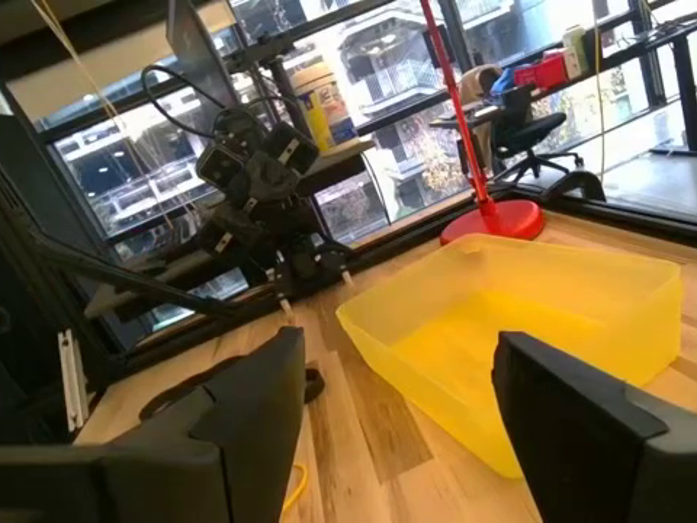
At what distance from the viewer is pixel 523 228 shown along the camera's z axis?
0.61m

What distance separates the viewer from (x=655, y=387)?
31.2 cm

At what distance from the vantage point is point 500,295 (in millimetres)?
502

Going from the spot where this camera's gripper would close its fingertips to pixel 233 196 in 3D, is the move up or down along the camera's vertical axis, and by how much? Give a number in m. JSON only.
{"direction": "up", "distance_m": 0.097}

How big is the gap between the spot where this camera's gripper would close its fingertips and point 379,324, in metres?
0.39

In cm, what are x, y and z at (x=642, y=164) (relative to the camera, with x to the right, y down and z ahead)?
(203.0, -66.6, 318.6)

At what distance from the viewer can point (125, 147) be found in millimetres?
3159

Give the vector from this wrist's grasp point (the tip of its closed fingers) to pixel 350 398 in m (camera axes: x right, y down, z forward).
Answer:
(-0.011, 0.110, 0.333)

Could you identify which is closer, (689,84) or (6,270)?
(6,270)

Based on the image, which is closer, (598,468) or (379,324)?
(598,468)

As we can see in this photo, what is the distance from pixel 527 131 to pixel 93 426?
3.39m

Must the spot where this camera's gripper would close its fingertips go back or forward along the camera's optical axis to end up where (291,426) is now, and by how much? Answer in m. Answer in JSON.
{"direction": "back", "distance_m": 0.018}

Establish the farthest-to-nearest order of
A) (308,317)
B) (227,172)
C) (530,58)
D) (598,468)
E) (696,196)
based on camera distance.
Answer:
(530,58)
(696,196)
(308,317)
(227,172)
(598,468)

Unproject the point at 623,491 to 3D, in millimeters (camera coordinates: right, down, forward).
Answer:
(36, 30, 61)

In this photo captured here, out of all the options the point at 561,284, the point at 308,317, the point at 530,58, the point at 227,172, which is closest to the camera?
the point at 561,284

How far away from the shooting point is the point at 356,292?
0.68 metres

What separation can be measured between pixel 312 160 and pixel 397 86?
315.7 centimetres

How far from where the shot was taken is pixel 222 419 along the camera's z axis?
0.07 m

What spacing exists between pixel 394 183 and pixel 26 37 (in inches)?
96.45

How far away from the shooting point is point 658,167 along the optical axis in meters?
3.03

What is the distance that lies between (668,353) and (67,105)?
3.32 meters

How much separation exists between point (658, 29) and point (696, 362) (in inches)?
126.75

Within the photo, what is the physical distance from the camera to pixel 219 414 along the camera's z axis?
6.6 cm

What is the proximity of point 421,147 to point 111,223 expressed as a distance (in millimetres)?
2294

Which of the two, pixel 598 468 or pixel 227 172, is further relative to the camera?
pixel 227 172

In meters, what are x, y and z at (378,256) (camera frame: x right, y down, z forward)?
(0.049, -0.008, 0.766)

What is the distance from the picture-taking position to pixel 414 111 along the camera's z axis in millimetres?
3513
